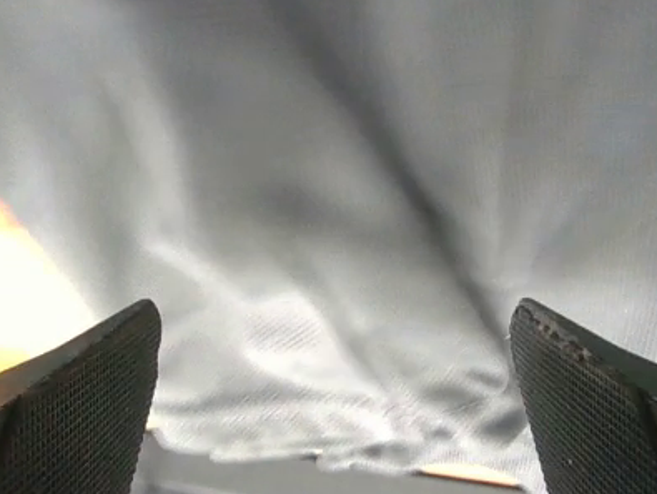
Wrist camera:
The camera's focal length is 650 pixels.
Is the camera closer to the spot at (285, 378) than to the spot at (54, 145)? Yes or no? no
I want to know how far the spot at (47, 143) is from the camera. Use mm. Looks like 172 millimeters.
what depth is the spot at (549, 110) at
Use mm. About 127 millimeters.
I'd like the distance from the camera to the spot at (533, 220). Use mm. It's 148 millimeters away.
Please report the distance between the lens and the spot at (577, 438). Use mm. The spot at (577, 438) sits about 113 millimeters away.
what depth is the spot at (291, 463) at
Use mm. It's roughly 267 millimeters from the lens.
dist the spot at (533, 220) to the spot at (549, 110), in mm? The distance is about 30 millimeters.
